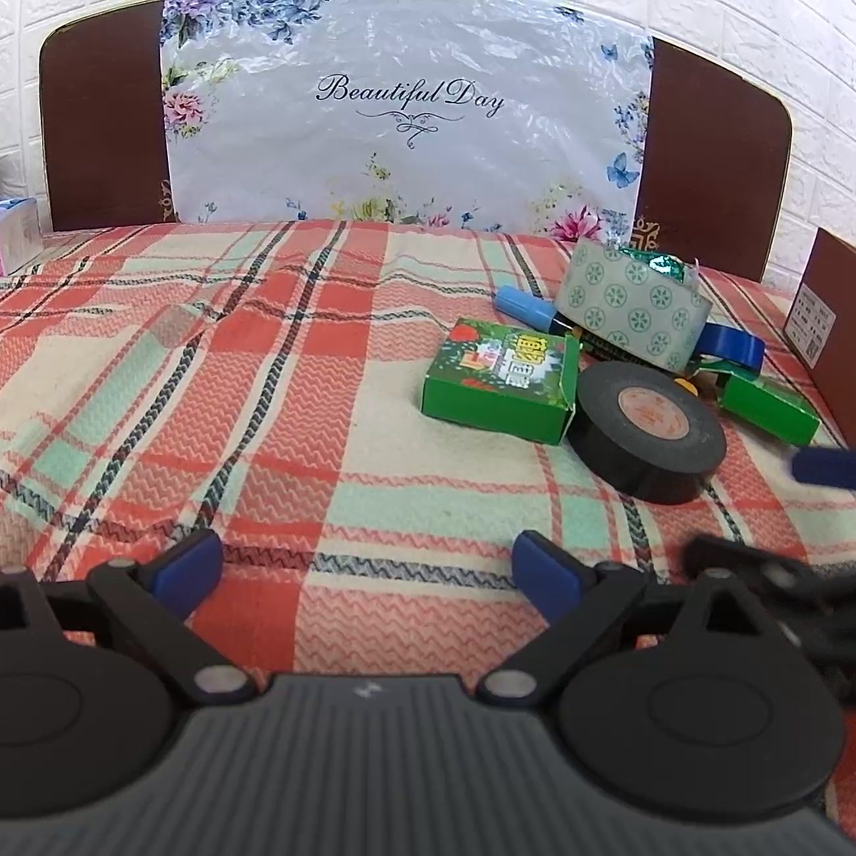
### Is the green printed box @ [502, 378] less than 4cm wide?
no

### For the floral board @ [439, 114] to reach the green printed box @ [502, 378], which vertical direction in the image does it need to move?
down

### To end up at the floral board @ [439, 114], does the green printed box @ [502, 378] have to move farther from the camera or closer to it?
farther

